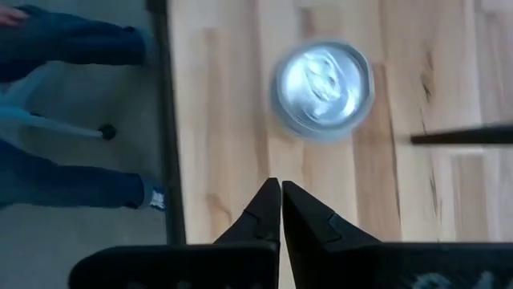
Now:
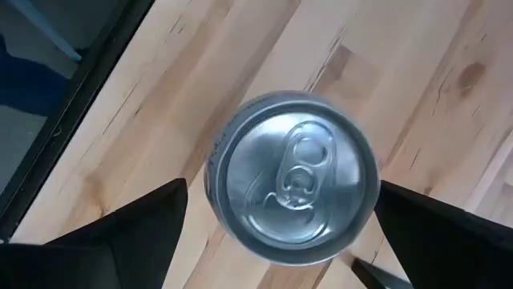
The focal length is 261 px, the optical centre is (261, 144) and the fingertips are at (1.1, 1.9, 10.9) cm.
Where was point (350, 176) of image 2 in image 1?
[348, 64]
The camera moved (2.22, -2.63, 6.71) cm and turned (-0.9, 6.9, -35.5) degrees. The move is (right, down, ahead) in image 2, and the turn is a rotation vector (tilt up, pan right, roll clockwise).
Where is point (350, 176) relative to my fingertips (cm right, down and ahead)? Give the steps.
In image 1: (348, 64)
Lens distortion: small
Without the rotation = (348, 64) rotated by (0.9, -6.9, 35.5) degrees = (346, 117)
Parallax in y = 117 - 176 = -59 px
Pixels from centre = 117 - 144 = -27 px
Depth = (focal length * move down - pixels from centre * move ahead) / parallax = (261 * (-2.63) - (-27) * 6.71) / (-59) = (-686.43 - (-181.17)) / (-59) = -505.26 / (-59) = 8.6 cm
Right of the camera = (x - centre x) * depth / focal length = (350 - 261) * 8.6 / 261 = 2.9 cm
Down from the camera = (y - centre y) * depth / focal length = (176 - 144) * 8.6 / 261 = 1.1 cm
Offset = (right, down, depth) - fingertips = (2.9, 1.1, 8.6) - (1.1, 1.9, 10.9) = (1.8, -0.8, -2.3) cm
Between the fingers? maybe
